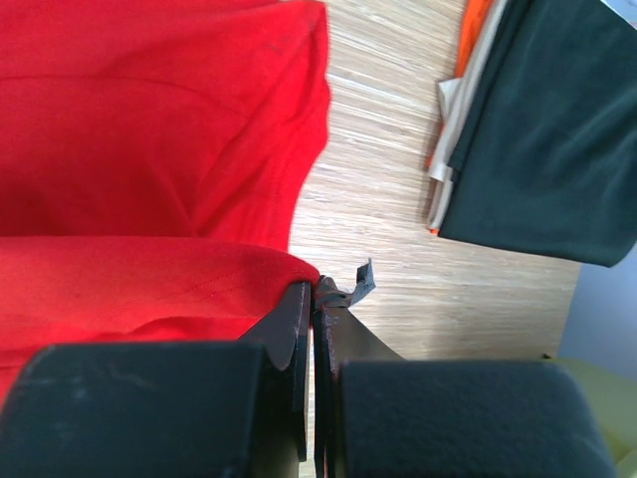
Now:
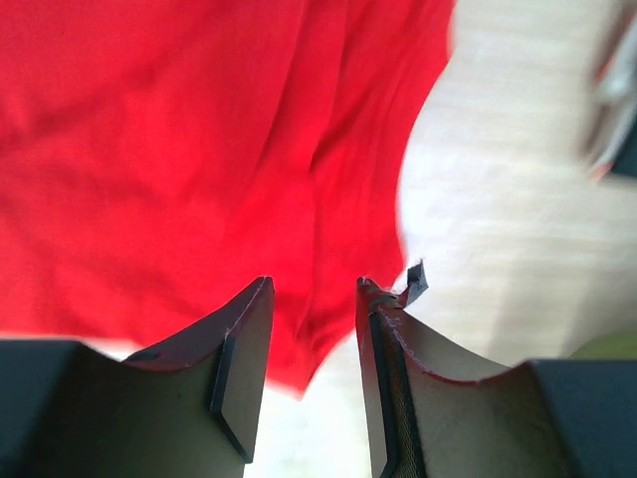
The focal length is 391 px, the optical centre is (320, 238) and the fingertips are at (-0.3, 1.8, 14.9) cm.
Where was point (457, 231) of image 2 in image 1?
[341, 273]
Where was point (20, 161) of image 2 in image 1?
out of view
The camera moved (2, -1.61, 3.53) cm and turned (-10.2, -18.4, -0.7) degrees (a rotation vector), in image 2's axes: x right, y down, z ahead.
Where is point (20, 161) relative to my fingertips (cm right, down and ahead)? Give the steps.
In image 1: out of view, so can't triangulate
Estimated depth ≈ 19.3 cm
Right of the camera ≈ -15.0 cm
Down from the camera ≈ -3.8 cm
From the fingertips = (right, down, depth) - fingertips = (-15.0, -3.8, 19.3) - (-0.3, 1.8, 14.9) = (-14.7, -5.6, 4.4) cm
Would the fingertips close on that exact spot? no
